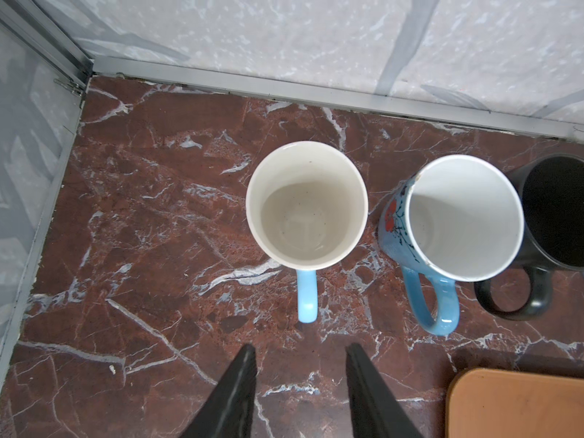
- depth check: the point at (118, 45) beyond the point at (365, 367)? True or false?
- true
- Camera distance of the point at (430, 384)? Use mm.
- about 241mm
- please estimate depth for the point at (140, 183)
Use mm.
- about 278mm
